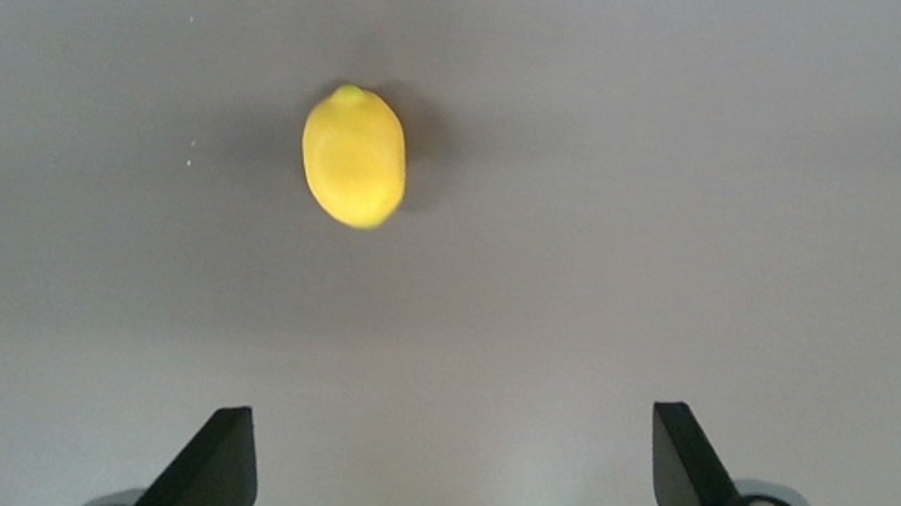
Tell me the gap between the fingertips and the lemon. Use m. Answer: around 0.260 m
